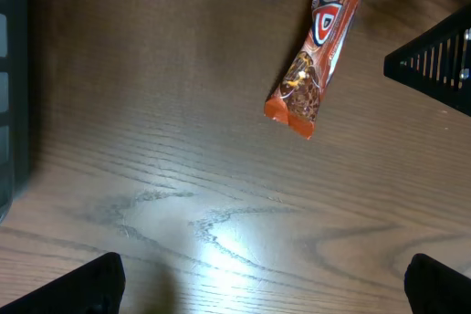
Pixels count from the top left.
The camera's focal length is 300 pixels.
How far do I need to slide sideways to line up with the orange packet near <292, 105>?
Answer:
Right 1.0 in.
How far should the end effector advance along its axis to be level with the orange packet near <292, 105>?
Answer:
7.0 in.
